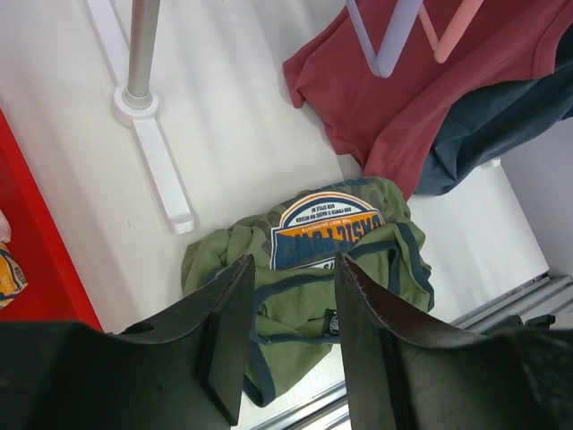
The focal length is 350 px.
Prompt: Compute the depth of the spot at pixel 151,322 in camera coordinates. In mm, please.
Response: 76 mm

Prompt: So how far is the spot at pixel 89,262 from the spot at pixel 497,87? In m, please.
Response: 0.560 m

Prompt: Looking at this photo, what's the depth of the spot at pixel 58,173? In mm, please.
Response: 411 mm

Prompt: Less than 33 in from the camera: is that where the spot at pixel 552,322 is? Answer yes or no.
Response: yes

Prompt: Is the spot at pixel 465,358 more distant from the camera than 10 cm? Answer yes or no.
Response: no

